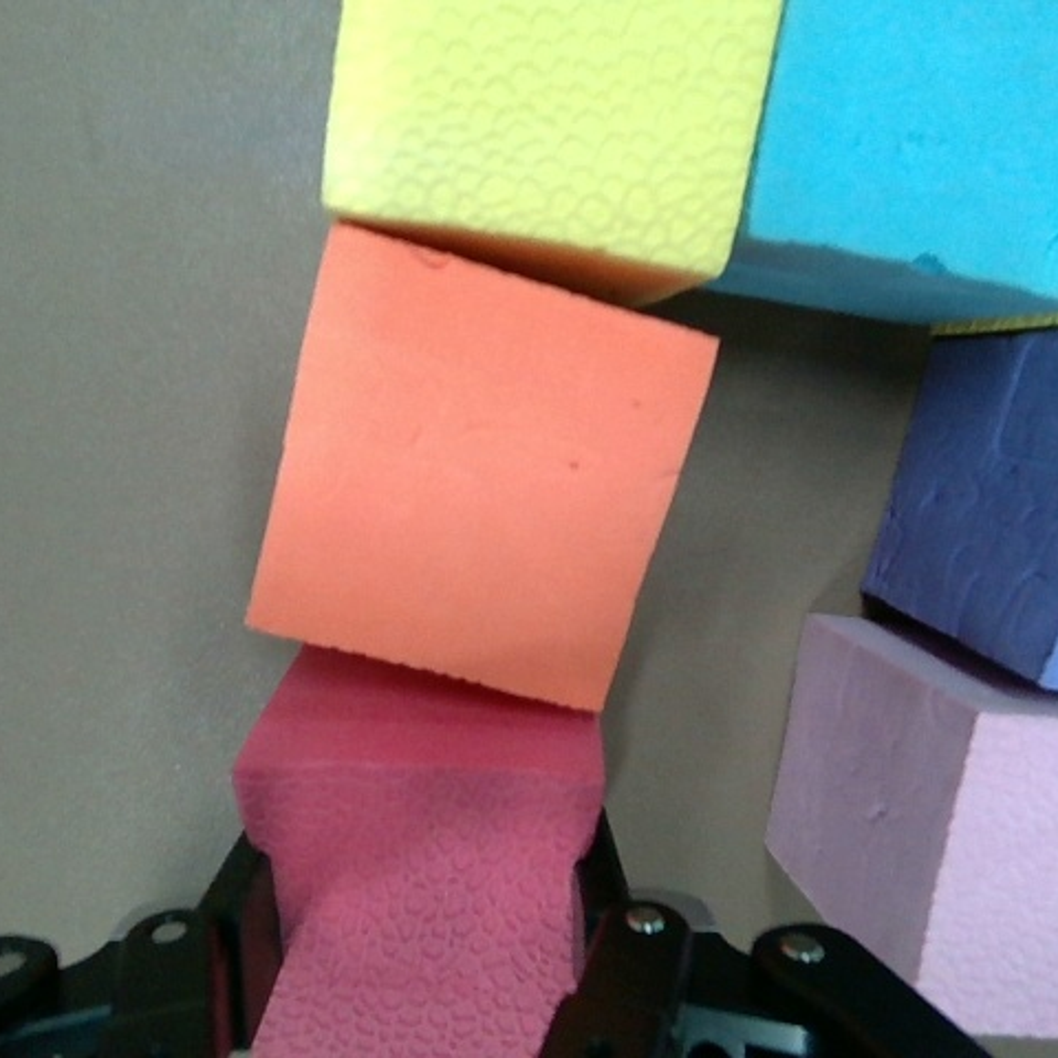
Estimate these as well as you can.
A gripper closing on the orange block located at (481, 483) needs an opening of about 58 millimetres.
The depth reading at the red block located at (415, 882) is 130 millimetres.
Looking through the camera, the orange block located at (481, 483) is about 128 millimetres away.
